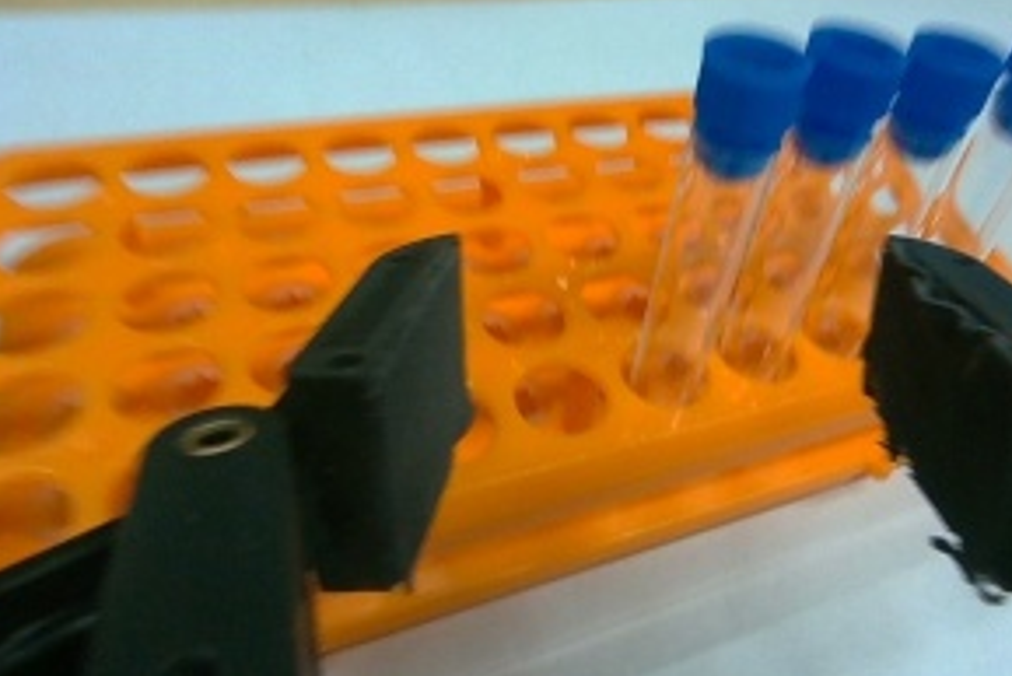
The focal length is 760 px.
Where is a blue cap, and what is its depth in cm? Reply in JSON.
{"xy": [950, 71], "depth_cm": 12.4}
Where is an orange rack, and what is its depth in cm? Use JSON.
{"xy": [141, 267], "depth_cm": 15.9}
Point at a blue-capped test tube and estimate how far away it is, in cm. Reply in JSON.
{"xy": [754, 68], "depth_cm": 11.0}
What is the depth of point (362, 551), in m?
0.076
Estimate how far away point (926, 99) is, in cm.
12.9
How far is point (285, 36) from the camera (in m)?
0.338
